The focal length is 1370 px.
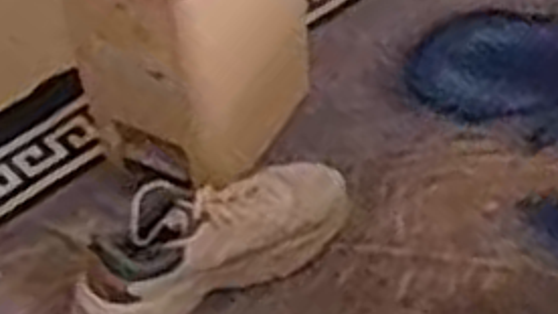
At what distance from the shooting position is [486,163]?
1.483m

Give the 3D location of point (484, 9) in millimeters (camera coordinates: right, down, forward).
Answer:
(247, -178, 1642)

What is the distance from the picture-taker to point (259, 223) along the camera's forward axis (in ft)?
4.329

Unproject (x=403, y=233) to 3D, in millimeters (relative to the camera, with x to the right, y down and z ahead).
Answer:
(128, 79, 1409)

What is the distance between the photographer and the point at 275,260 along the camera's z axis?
1351 mm

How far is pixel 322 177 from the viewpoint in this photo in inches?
53.78

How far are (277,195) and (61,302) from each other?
0.241 meters

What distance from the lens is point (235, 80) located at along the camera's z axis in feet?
4.510

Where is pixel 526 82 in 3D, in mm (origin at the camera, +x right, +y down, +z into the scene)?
(282, -85, 1551)

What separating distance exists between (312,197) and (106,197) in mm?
233

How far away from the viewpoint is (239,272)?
132.9cm

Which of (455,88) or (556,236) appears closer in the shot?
(556,236)

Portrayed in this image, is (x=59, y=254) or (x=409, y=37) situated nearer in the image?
(x=59, y=254)

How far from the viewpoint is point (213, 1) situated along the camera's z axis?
4.109ft

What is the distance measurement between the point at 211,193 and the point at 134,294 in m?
0.125

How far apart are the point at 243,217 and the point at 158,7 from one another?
22.3 centimetres

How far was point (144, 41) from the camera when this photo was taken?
1353 mm

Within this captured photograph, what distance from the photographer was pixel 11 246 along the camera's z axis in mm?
1409

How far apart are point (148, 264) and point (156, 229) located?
0.037 metres

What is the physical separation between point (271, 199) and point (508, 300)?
0.257 metres
